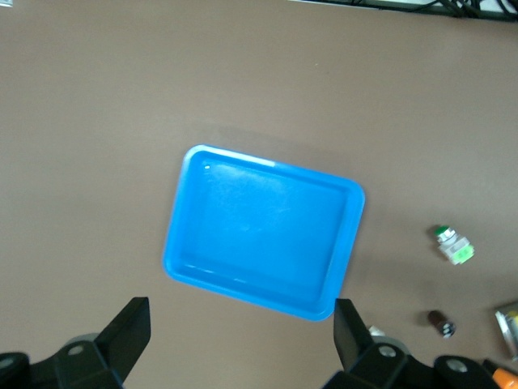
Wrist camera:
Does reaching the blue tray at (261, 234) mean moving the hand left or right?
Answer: right
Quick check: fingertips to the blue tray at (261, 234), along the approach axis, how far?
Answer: around 43 cm
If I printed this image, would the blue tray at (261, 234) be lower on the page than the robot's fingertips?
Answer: no
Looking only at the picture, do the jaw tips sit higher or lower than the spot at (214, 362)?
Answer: higher
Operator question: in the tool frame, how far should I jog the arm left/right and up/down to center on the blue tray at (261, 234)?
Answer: right: 1 cm, down: 5 cm
